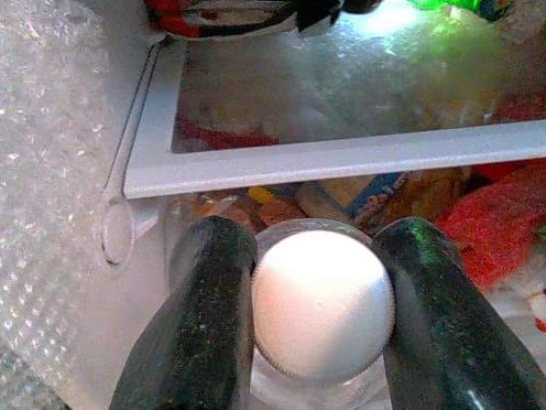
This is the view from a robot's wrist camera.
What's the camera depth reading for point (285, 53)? 18.6in
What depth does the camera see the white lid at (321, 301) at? 3.3in
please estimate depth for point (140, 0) 15.7in
